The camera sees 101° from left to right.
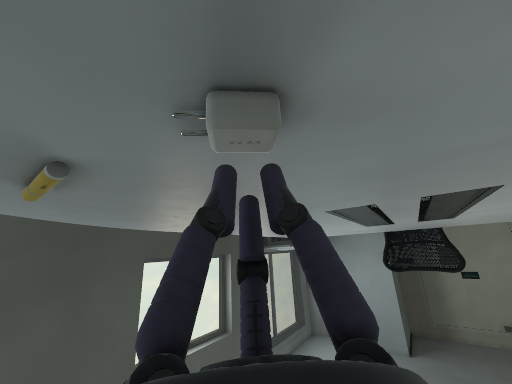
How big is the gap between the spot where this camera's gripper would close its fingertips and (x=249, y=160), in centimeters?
9.1

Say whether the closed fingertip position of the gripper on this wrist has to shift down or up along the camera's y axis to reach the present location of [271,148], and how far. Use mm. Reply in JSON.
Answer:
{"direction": "up", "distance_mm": 30}

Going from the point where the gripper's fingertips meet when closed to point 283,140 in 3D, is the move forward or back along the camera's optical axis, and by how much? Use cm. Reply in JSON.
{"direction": "forward", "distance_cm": 4.9}

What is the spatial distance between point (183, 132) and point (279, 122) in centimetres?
6.3

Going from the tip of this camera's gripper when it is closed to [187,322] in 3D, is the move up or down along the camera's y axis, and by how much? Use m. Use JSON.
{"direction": "down", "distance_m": 0.034}

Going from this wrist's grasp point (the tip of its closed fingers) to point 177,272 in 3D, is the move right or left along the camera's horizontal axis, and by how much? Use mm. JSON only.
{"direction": "left", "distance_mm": 20}

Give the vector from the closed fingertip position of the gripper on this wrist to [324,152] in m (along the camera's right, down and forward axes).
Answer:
(0.071, -0.039, 0.075)

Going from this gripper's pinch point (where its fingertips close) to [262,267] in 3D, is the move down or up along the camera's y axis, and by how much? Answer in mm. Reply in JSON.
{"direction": "down", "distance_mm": 38}

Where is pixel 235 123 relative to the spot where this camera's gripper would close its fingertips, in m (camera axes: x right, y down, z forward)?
(-0.007, -0.038, -0.016)

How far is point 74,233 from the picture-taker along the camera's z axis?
1.36 metres

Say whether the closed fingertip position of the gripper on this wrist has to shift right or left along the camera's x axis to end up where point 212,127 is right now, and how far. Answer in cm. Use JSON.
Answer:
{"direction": "left", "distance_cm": 2.0}

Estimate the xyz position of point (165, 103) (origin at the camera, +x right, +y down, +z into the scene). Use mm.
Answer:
(-55, -54, 129)

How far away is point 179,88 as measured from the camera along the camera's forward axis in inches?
4.63

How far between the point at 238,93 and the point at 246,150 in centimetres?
3.6

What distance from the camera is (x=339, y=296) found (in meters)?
0.06

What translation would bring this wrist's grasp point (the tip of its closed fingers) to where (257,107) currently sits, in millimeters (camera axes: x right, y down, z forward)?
(5, -48, -13)

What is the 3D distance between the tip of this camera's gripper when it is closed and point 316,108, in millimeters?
73

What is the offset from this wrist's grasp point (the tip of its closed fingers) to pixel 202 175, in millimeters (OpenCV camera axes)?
(-59, -21, 119)

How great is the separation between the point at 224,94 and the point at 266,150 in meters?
0.04

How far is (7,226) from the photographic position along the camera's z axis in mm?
1139
